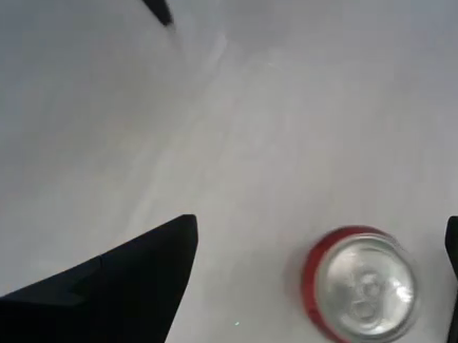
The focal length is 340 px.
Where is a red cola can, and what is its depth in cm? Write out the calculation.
Location: (360, 289)
Endpoints: (307, 314), (408, 263)
Span in the image = sqrt((408 - 307)^2 + (314 - 263)^2) = 113 px
Real span ≈ 6.2 cm
Depth = focal length * real span / span in the image = 340 * 6.2 / 113 = 18.7 cm
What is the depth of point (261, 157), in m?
0.320
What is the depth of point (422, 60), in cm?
35.6
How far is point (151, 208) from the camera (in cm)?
30.3
